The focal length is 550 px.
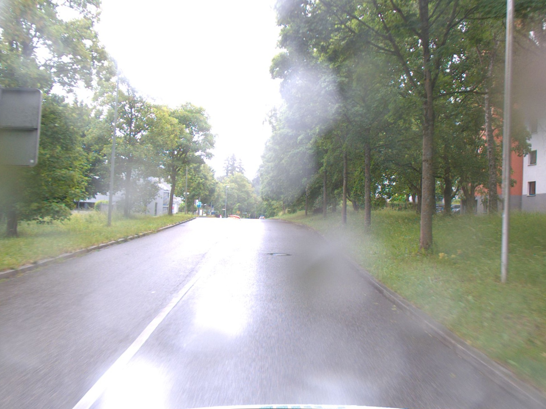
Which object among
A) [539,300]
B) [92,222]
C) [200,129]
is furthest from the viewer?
[200,129]

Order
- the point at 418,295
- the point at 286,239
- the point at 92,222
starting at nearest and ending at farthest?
the point at 418,295
the point at 286,239
the point at 92,222

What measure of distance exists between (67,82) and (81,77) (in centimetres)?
60

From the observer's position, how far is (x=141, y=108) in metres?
42.5

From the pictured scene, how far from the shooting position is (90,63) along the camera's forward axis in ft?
62.6

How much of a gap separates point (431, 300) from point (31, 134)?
37.7 feet

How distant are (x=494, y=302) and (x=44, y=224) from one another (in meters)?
21.6

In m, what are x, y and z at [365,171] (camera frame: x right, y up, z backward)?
(5.02, 1.72, -29.88)

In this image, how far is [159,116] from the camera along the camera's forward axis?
41209 mm

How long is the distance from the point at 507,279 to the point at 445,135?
19217 mm

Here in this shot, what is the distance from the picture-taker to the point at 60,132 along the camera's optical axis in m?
20.7

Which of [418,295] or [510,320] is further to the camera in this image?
[418,295]

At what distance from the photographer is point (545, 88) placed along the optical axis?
43.5 feet

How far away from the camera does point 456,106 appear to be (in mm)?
28577

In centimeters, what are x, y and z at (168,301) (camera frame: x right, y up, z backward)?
(-156, -137, -821)

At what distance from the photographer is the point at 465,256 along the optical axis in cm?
1284

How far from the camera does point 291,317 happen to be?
7338 millimetres

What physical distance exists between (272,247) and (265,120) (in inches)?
1930

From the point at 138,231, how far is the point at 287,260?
1141 centimetres

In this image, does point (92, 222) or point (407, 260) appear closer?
point (407, 260)

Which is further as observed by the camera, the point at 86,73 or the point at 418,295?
the point at 86,73

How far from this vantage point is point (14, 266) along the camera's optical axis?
11.6 metres

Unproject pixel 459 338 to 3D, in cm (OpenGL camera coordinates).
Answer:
(207, -142, -612)
